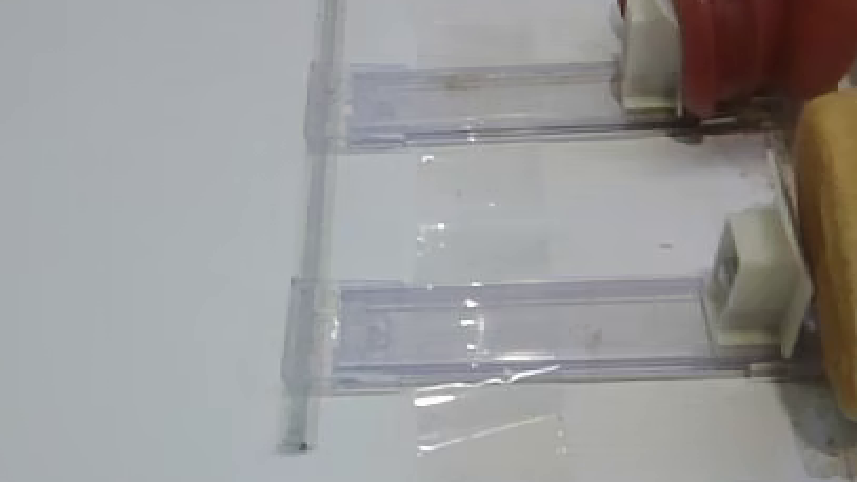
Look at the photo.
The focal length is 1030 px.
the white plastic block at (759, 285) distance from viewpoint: 0.29 m
